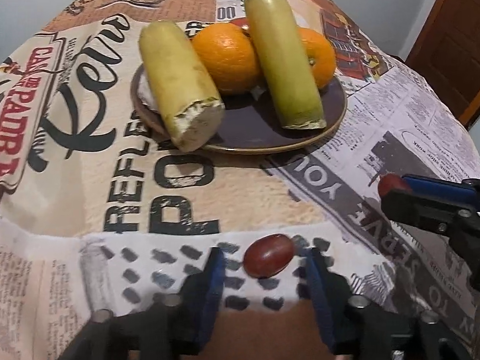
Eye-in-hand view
If a person has spotted the red fruit at [391, 180], is looking rightward in the picture the right advice for finding the small dark-red oval fruit at [267, 256]?
Options: no | yes
-> no
Tap the red fruit at [391, 180] on its side farthest from the small dark-red oval fruit at [267, 256]. Does it scoot left or right as the camera sees it?
Options: right | left
-> left
